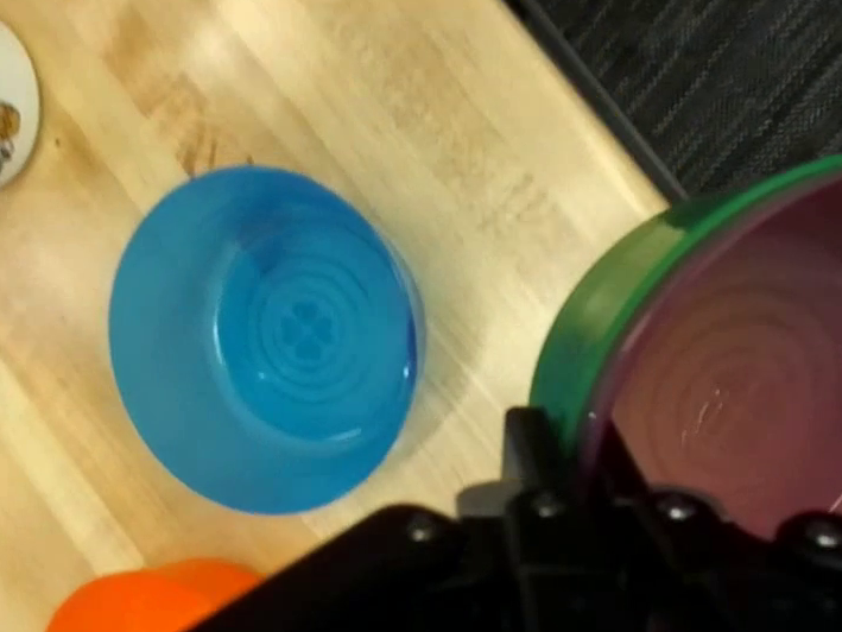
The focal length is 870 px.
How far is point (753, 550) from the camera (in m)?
0.120
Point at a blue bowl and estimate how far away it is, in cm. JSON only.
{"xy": [263, 337], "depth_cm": 34.8}
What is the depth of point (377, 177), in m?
0.321
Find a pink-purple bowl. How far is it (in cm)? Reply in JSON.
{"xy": [834, 351], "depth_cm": 20.2}
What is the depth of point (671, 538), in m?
0.119
